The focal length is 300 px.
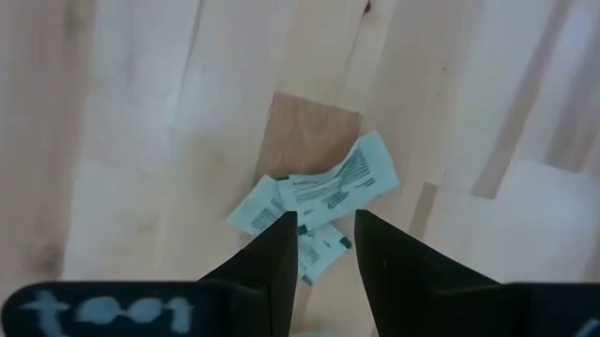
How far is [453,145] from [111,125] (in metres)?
0.179

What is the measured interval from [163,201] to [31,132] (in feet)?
0.228

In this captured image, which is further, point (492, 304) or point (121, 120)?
point (121, 120)

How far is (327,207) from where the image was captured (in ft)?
0.530

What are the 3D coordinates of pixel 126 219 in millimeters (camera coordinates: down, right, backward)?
(26, -93, -159)

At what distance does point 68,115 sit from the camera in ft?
0.478

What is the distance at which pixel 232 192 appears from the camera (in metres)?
0.161

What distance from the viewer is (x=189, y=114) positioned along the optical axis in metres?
0.150

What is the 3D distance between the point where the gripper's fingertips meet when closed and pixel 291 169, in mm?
57

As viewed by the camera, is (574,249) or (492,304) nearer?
(492,304)

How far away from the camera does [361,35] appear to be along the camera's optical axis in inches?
5.89

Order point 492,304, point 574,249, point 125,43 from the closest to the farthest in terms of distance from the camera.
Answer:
point 492,304 → point 125,43 → point 574,249

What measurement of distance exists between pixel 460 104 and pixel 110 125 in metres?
0.181

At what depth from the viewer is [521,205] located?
0.179 metres

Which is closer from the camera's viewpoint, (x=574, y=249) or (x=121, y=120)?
(x=121, y=120)

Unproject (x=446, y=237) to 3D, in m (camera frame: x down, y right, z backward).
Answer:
(0.039, 0.086, -0.179)

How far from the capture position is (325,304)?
0.593ft

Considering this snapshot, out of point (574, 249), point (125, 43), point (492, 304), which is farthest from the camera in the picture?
point (574, 249)

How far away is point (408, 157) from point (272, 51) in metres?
0.090

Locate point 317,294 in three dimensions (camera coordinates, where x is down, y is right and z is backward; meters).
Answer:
(0.073, 0.009, -0.179)

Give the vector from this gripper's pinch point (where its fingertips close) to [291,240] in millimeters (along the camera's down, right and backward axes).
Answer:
(-1, -13, 28)

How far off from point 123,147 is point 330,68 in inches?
4.37

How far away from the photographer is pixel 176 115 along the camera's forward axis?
15.0 centimetres

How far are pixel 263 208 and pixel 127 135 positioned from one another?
0.254ft

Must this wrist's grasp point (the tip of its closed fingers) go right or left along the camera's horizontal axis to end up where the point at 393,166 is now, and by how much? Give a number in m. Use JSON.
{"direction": "right", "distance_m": 0.040}

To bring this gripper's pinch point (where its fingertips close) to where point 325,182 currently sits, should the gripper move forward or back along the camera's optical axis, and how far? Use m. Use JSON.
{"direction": "forward", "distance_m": 0.048}

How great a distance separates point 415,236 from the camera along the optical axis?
0.580 feet
